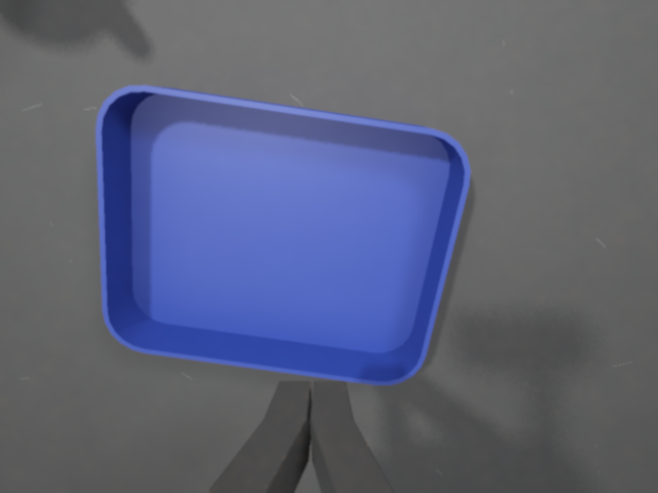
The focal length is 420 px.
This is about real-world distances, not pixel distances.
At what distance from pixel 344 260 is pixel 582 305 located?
0.13m

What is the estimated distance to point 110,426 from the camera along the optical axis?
25.4cm

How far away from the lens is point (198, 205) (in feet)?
0.67

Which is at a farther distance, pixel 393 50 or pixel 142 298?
pixel 142 298

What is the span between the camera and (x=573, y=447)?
24.9cm

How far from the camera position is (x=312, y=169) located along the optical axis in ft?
0.65

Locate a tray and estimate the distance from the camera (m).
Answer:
(273, 233), 0.208 m

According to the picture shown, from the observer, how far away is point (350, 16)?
0.18 metres

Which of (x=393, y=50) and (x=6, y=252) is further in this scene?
(x=6, y=252)

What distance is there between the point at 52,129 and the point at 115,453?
0.20m

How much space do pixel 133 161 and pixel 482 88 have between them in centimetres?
16.5

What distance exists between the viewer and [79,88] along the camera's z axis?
0.19m

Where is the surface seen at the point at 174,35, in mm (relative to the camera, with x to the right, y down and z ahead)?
(-68, -93, 183)

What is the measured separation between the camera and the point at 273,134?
0.19 meters

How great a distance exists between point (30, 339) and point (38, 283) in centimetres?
3.7

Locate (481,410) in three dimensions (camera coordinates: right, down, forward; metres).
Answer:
(0.089, 0.095, 0.242)

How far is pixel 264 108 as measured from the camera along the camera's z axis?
6.50 inches

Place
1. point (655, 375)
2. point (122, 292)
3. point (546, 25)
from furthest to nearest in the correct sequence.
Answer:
point (655, 375) → point (122, 292) → point (546, 25)
